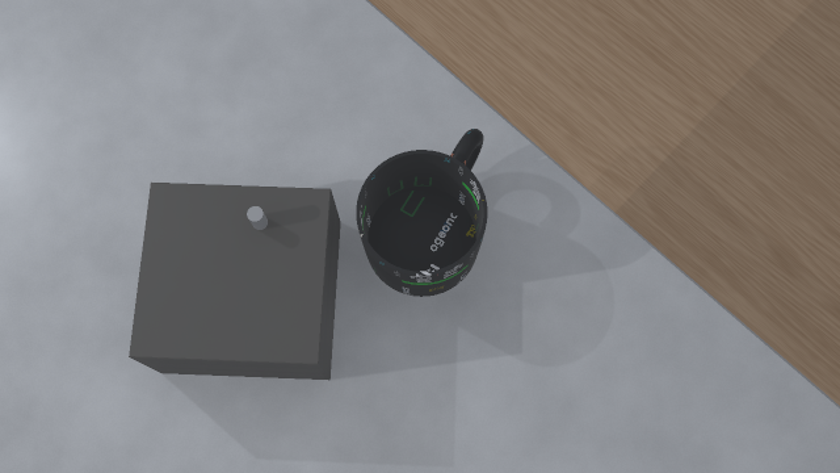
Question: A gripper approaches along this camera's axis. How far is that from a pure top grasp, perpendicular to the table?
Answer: 16 deg.

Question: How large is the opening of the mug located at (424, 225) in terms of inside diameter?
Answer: 66 mm.

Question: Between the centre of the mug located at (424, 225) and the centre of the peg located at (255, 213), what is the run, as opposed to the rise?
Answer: 86 mm.

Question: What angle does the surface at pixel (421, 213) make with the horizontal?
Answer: 0 deg.

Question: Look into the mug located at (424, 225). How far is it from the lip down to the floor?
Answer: 53 mm.

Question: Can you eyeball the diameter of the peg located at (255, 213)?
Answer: 8 mm.

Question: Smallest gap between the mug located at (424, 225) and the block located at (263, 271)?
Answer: 14 mm.

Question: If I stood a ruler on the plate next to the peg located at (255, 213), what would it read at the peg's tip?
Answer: 16 mm.

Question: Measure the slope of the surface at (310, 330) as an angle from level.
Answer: 0 deg.

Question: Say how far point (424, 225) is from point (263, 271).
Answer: 110 mm.

